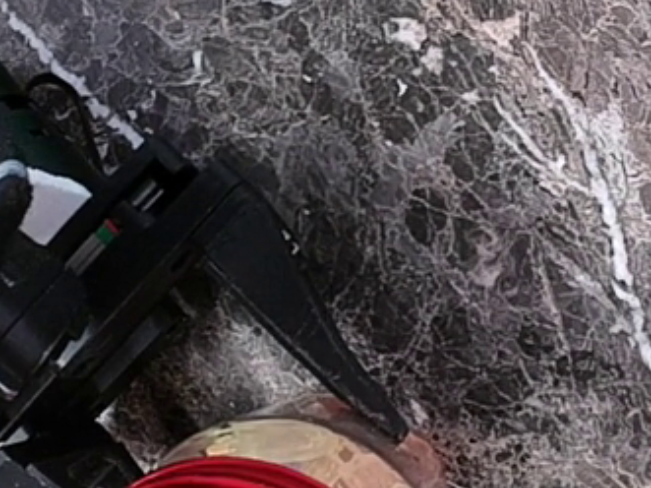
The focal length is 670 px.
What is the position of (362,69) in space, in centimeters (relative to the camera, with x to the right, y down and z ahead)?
(1.4, -6.4, 24.3)

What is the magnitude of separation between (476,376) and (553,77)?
0.359 ft

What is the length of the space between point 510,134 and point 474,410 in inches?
3.78

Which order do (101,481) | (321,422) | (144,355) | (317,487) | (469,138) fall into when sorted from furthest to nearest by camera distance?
1. (469,138)
2. (144,355)
3. (101,481)
4. (321,422)
5. (317,487)

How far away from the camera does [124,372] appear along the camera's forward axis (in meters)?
0.208

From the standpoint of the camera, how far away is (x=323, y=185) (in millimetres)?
239

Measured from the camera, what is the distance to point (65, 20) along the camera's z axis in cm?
27.0

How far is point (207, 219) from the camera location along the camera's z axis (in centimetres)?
16.3

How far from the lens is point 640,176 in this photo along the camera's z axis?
0.219 metres

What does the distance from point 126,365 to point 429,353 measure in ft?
0.327

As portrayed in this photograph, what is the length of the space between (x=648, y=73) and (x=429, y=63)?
0.270 feet

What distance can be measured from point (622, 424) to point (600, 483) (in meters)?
0.021

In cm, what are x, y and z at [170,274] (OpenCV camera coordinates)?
(-4.1, 0.8, 17.4)

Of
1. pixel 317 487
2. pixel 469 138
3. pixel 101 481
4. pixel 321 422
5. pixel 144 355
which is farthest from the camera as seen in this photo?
pixel 469 138

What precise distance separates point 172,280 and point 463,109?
0.121m

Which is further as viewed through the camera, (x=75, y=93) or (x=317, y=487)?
(x=75, y=93)

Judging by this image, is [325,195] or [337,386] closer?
[337,386]

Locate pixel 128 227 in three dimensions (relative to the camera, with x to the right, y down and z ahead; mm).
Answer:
(-50, -4, 165)

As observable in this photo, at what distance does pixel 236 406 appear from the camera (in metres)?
0.234

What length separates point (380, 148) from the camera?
237 millimetres

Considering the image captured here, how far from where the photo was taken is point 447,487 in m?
0.211

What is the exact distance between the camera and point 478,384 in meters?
0.220

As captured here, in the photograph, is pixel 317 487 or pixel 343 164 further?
pixel 343 164
